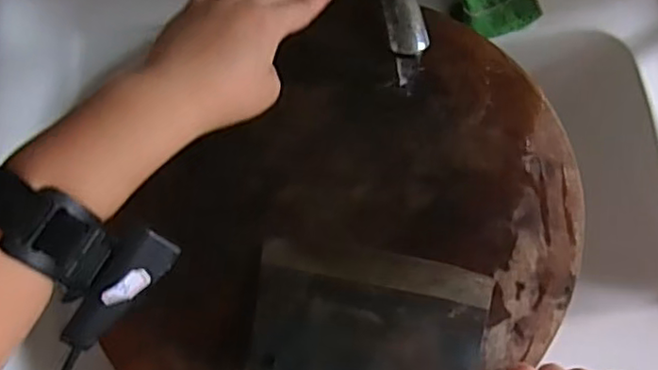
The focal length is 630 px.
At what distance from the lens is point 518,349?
0.446 metres

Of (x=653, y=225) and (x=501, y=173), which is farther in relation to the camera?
(x=653, y=225)

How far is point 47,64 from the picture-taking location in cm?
62.1

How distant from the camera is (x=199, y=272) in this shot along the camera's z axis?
480 mm

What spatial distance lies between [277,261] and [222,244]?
0.145 ft

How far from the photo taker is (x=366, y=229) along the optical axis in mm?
488

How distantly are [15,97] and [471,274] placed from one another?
0.441 meters

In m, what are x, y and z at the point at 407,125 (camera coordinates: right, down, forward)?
(0.067, -0.050, 0.522)

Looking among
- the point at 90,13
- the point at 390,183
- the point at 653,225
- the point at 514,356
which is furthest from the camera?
the point at 90,13

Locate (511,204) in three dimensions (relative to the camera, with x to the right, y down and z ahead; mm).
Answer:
(146, 15, 491)

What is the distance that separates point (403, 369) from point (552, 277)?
0.135 m

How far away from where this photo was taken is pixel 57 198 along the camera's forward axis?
309 millimetres

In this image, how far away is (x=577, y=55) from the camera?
0.615 metres

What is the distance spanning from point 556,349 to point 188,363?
1.141ft

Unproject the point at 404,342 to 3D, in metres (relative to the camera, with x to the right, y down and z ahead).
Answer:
(0.055, 0.110, 0.443)

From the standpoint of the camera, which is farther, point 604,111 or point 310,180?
point 604,111

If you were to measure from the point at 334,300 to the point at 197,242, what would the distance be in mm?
115

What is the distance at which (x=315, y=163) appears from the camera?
517 millimetres

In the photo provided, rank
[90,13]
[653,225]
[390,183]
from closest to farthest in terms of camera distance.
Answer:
[390,183], [653,225], [90,13]

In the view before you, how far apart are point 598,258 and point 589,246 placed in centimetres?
1.3

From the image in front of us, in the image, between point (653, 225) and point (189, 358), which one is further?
point (653, 225)

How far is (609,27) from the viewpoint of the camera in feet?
1.991

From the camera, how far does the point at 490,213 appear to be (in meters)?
0.488
